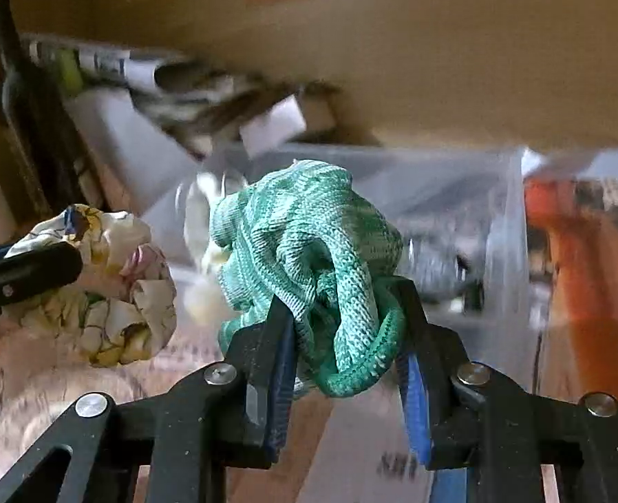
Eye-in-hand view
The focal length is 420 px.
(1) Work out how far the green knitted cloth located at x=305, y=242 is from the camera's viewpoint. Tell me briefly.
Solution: The green knitted cloth located at x=305, y=242 sits about 11.3 centimetres away.
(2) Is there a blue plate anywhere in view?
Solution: No, there is no plate of any kind in view.
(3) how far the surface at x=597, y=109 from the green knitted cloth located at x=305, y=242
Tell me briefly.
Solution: They're about 35.5 centimetres apart.
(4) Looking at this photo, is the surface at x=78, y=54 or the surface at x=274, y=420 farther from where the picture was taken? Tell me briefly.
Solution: The surface at x=78, y=54 lies farther out.
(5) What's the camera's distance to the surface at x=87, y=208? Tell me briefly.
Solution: Roughly 17.9 centimetres.
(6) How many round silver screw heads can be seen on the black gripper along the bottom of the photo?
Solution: Four screw heads
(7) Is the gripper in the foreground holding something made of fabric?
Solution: Yes, a bunched-up cloth
